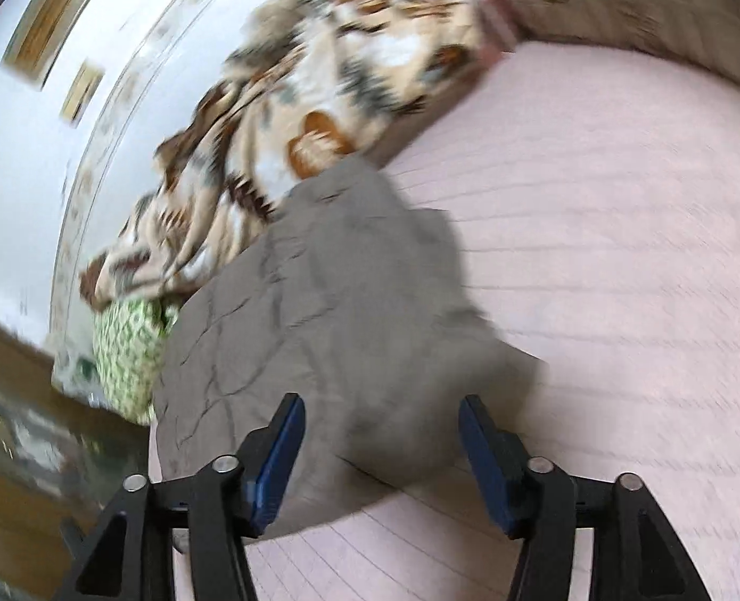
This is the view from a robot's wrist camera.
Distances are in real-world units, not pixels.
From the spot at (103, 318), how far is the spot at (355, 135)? 78.4 centimetres
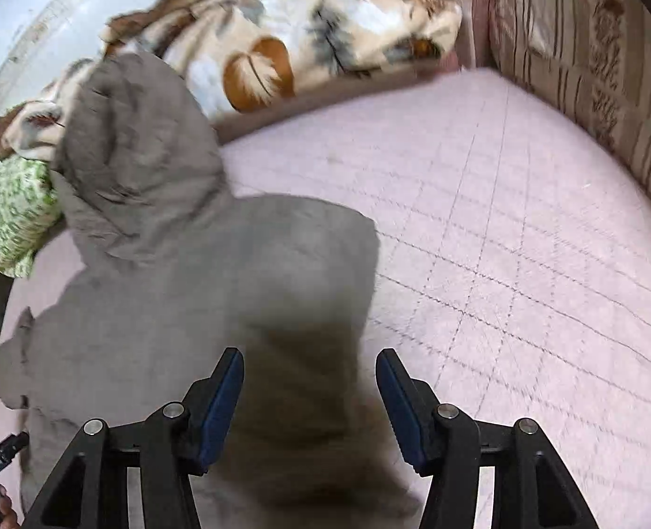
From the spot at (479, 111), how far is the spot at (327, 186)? 23.7 centimetres
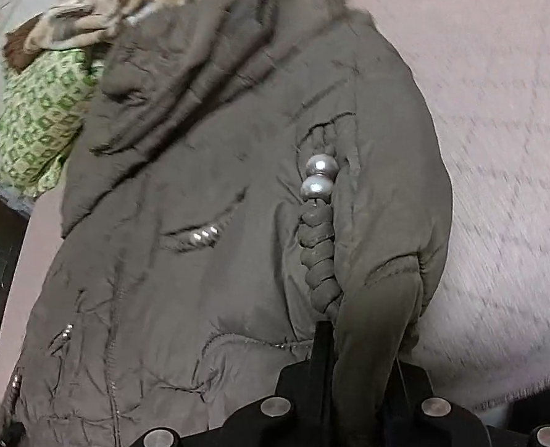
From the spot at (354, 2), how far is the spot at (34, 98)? 75.3 centimetres
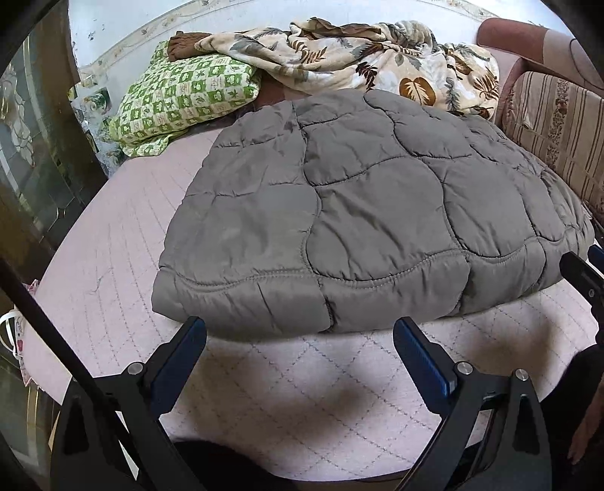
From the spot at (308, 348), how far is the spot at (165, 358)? 12.4 centimetres
